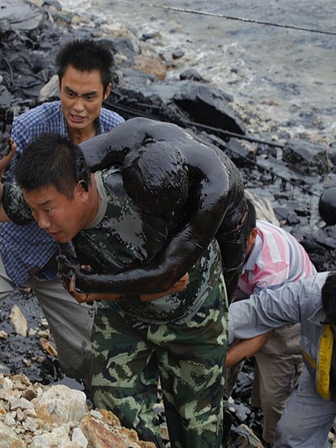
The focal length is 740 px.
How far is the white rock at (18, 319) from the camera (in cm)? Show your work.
Edge pixels: (12, 306), (25, 337)
Physical size ≈ 21.5 cm
Apparent size = sqrt((25 - 12)^2 + (337 - 306)^2) = 34 px
Depth = focal length * physical size / apparent size = 740 * 21.5 / 34 = 467.9 cm
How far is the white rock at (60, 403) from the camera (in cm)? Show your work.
Edge pixels: (34, 404), (86, 404)
Physical size ≈ 21.5 cm
Apparent size = 86 - 34 = 52 px
Depth = focal length * physical size / apparent size = 740 * 21.5 / 52 = 306.0 cm
